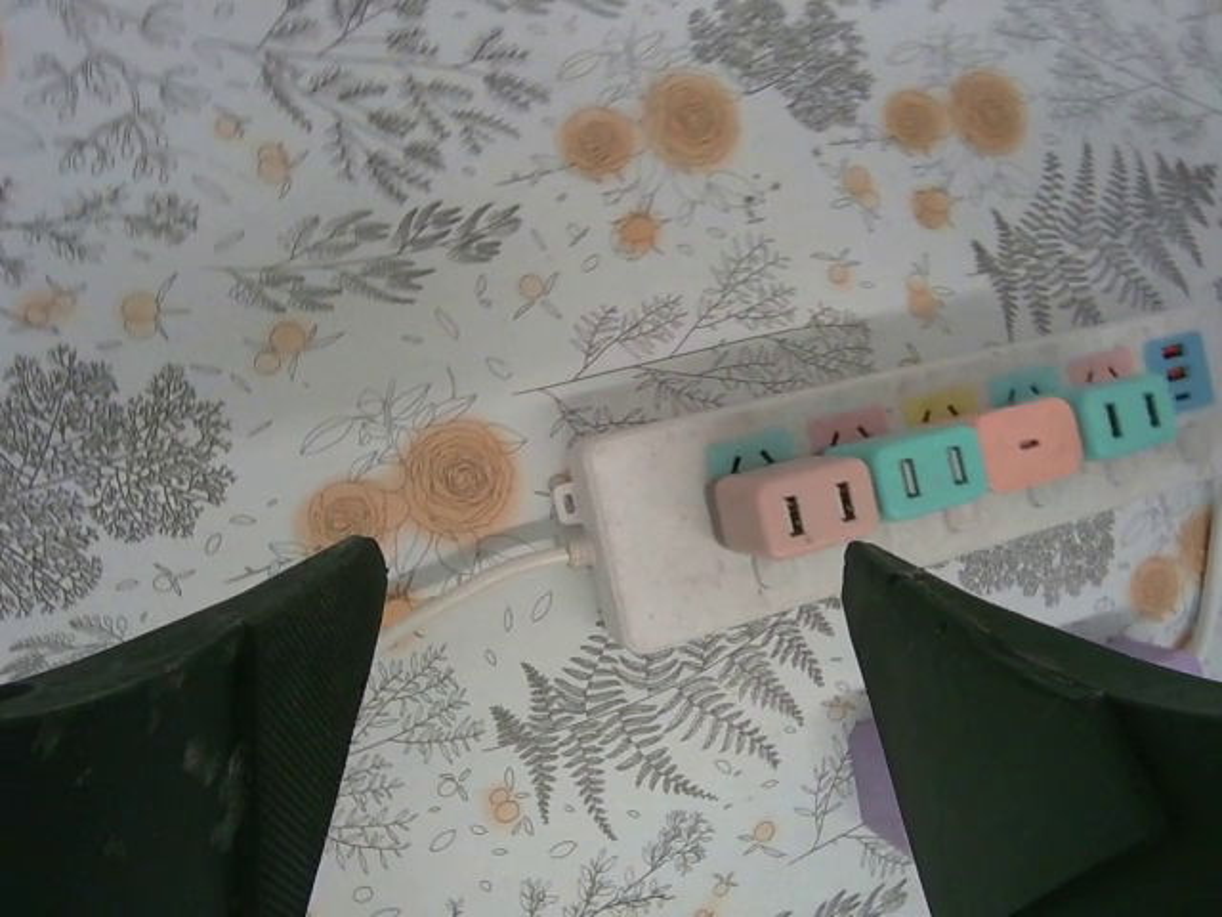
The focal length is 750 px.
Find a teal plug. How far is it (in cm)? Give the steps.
Pixel: (1127, 415)
Edge pixels: (1115, 382), (1135, 451)
Apparent size = sqrt((1135 - 1115)^2 + (451 - 382)^2) = 72 px
True size ≈ 2.6 cm
Depth = focal length * true size / apparent size = 750 * 2.6 / 72 = 27.1 cm
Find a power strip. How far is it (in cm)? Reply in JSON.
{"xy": [673, 587], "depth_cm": 26.4}
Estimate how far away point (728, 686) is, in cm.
30.1
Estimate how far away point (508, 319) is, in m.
0.28
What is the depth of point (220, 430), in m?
0.26
